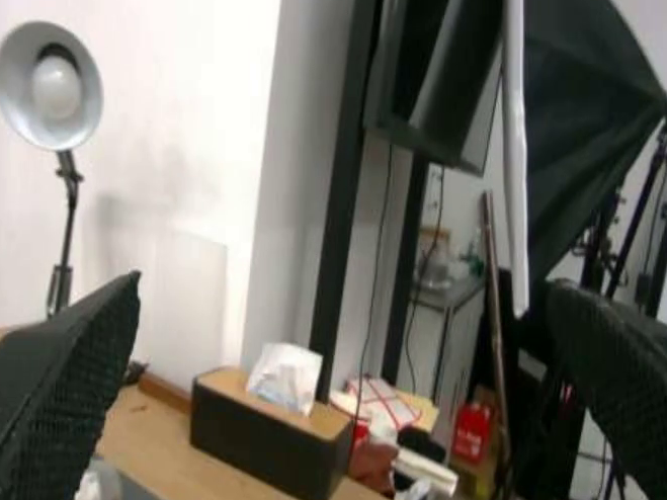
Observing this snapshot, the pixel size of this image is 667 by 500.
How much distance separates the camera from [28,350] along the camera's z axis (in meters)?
0.085

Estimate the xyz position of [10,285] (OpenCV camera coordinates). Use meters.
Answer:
(-0.612, 0.051, 0.886)

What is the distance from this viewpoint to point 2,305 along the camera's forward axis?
2.932 ft

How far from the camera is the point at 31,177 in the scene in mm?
854

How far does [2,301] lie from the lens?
893 mm

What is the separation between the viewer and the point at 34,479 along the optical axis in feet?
0.245

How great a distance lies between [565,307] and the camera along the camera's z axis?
118 mm

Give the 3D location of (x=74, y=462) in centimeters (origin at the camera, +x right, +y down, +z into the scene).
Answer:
(-4.8, 3.0, 8.7)

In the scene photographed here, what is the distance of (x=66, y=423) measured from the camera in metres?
0.084

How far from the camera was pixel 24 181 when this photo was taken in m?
0.856

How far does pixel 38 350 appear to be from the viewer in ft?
0.281
